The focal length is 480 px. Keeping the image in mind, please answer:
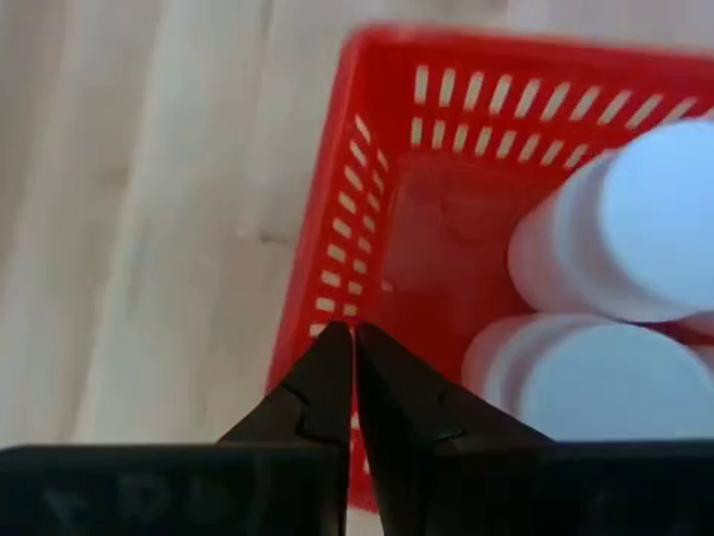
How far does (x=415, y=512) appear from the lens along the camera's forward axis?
0.222 ft

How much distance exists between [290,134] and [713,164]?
0.423 feet

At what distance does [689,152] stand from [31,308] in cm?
21.4

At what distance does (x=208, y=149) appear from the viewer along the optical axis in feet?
0.601

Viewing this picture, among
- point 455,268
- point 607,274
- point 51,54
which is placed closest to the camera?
point 607,274

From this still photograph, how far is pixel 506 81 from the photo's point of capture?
0.129 meters

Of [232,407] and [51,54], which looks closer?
[232,407]

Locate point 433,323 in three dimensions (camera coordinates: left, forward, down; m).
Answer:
(-0.025, 0.165, 0.019)

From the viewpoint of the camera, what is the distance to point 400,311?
0.167 metres

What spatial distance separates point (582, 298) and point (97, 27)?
20.9 centimetres

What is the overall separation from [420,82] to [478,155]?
40 mm

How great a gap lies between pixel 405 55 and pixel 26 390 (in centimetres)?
18.4

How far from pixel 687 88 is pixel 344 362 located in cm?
10.2

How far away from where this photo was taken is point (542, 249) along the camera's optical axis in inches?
4.69

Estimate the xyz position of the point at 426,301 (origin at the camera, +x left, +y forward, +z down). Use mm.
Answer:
(-23, 167, 11)

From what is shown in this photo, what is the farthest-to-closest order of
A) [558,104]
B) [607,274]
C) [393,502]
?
[558,104], [607,274], [393,502]

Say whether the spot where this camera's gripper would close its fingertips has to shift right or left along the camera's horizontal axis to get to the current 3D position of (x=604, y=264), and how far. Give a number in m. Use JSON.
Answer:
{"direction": "right", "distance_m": 0.046}

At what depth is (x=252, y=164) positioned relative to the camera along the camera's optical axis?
0.181m

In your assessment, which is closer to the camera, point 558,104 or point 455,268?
point 558,104

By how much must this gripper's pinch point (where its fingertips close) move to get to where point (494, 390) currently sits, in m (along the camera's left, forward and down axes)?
(-0.028, -0.004, 0.008)

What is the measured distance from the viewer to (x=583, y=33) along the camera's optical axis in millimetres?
175

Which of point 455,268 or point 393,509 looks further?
point 455,268

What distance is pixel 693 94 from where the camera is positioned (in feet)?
0.386

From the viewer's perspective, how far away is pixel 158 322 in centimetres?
17.8

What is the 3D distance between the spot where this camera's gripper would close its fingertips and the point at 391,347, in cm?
1.9

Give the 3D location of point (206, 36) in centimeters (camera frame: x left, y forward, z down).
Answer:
(6.1, 18.8, -9.3)

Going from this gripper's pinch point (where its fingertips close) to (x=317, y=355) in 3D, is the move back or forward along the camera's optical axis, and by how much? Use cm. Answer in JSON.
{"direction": "back", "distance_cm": 2.4}
